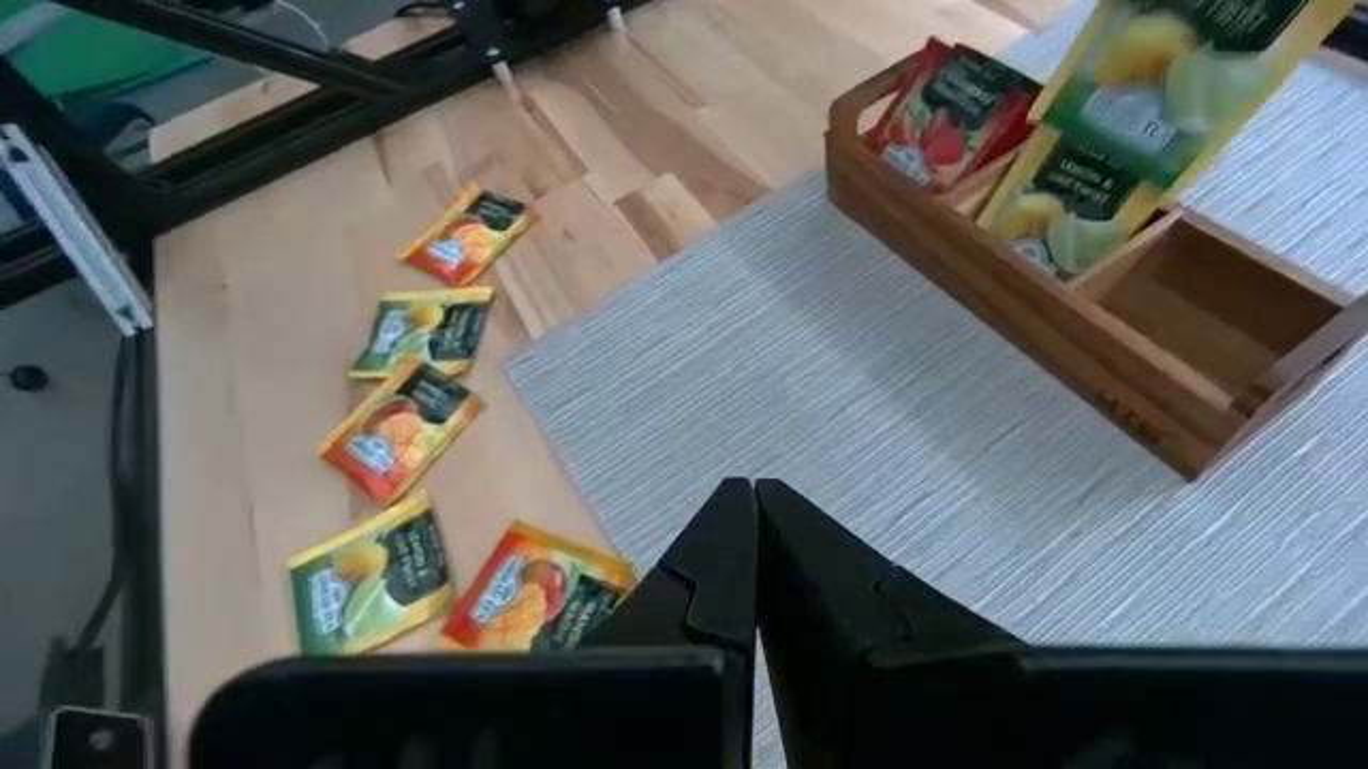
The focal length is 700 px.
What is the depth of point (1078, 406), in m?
0.315
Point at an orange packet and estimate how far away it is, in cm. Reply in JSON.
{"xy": [486, 216], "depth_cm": 47.4}
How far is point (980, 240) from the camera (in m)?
0.321
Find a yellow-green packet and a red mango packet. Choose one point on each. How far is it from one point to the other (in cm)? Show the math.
Yellow-green packet: pixel (368, 579), depth ≈ 33.4 cm
Red mango packet: pixel (952, 124), depth ≈ 35.3 cm
Difference across the image ≈ 36.8 cm
Depth difference = 35.3 − 33.4 = 1.9 cm
Distance = √(difference across the image² + depth difference²) = √(36.8² + 1.9²) = 36.8 cm
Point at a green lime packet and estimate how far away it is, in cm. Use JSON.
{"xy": [1176, 65], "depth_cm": 25.0}
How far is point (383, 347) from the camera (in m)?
0.419
